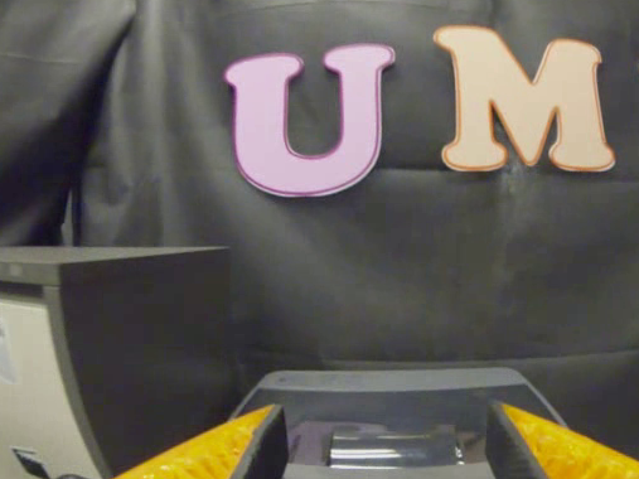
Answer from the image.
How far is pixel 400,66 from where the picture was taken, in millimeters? 348 mm.
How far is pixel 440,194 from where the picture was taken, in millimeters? 337 mm.
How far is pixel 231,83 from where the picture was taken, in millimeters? 380 mm.
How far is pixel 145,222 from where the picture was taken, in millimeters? 393 mm.
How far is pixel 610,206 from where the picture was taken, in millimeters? 307 mm.
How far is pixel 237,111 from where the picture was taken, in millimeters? 377 mm.
